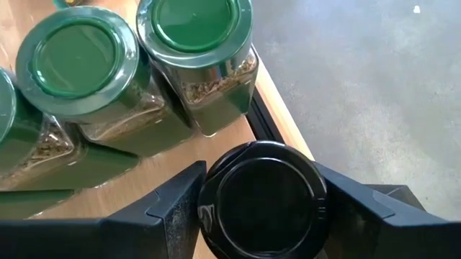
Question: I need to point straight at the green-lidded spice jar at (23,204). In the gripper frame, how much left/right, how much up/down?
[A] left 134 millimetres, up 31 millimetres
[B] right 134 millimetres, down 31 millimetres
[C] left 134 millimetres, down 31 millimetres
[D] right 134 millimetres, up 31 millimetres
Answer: C

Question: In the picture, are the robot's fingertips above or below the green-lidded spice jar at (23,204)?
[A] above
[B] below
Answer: A

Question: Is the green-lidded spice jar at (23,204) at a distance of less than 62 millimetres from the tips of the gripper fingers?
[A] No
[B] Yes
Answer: A

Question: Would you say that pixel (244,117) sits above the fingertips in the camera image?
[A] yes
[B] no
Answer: A

